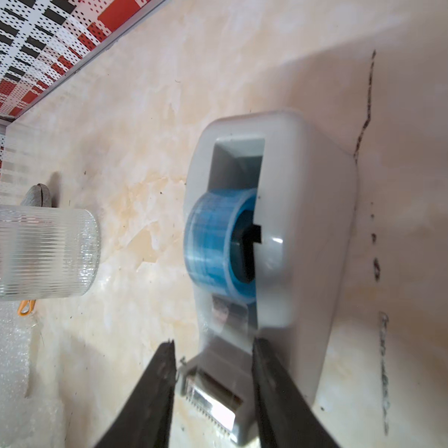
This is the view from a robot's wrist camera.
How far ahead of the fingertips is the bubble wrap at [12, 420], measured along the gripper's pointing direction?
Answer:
Approx. 7.3 centimetres.
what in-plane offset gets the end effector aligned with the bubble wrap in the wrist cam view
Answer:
Shift 19.4 centimetres to the left and 18.4 centimetres down.
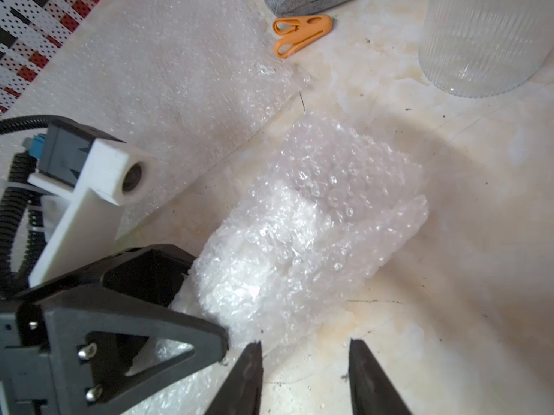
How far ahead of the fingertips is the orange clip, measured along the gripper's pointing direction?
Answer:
Approx. 22.4 centimetres.
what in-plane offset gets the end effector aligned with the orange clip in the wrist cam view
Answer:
Shift 0.4 centimetres to the right and 13.3 centimetres up.
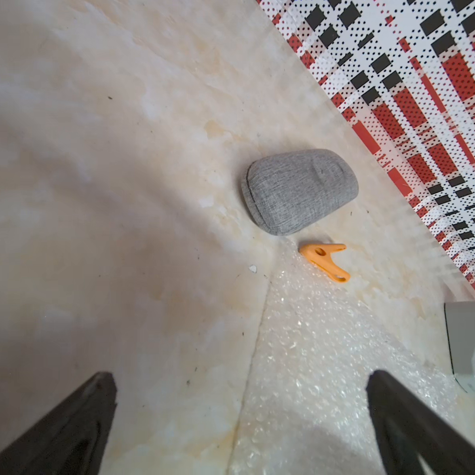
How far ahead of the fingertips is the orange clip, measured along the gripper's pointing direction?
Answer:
Approx. 14.5 centimetres.
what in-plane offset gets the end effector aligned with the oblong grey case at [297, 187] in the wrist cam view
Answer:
Shift 4.4 centimetres to the right and 2.7 centimetres up.
